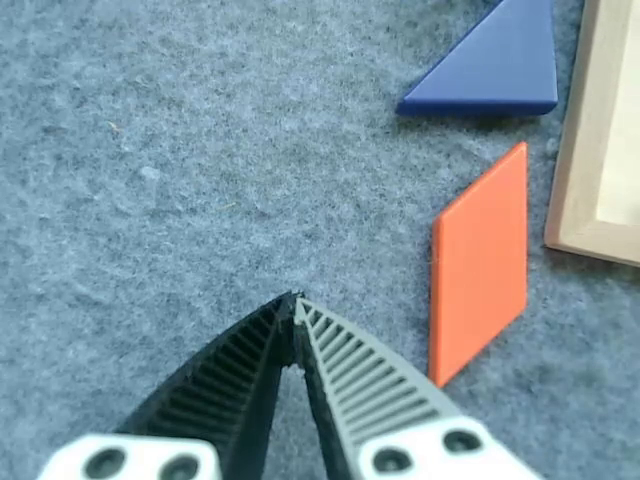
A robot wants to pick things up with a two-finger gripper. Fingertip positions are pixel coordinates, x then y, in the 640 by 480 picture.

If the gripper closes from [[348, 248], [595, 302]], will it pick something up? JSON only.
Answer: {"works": true}

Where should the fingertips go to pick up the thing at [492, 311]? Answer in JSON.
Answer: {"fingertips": [[384, 222], [565, 299]]}

